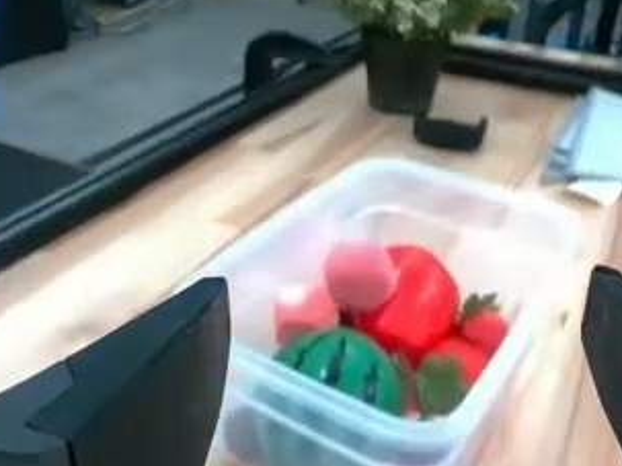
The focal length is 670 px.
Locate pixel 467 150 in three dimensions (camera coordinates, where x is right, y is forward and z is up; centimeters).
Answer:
(13.7, 57.4, 7.2)

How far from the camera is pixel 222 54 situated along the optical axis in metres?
3.621

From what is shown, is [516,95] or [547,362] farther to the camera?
[516,95]

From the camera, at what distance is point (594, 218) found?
1.577 ft

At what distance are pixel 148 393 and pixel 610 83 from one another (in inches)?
29.35

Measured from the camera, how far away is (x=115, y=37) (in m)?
3.801

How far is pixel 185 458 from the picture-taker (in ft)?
0.290

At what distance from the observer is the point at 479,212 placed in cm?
34.1

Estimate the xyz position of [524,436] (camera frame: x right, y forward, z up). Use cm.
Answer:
(9.8, 30.7, -9.3)

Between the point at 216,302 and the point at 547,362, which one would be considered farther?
the point at 547,362

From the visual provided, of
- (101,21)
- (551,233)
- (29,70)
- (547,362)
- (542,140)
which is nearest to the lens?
(551,233)

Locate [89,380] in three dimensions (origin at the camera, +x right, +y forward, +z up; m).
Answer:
(-0.023, 0.072, -0.015)

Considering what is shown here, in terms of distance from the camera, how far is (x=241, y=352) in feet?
0.787

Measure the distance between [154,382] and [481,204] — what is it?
283mm

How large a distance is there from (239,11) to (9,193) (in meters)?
2.612

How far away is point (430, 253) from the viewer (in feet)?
1.036

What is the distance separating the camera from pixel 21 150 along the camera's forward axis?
2517 millimetres

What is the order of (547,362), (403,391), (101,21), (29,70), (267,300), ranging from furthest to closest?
(101,21), (29,70), (547,362), (267,300), (403,391)

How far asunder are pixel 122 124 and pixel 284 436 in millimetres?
2690

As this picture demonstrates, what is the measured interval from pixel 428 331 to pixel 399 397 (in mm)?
41

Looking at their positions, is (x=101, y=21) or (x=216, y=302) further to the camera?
(x=101, y=21)

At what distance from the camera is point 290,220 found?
29.3cm

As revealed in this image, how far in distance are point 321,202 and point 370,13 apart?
1.021ft
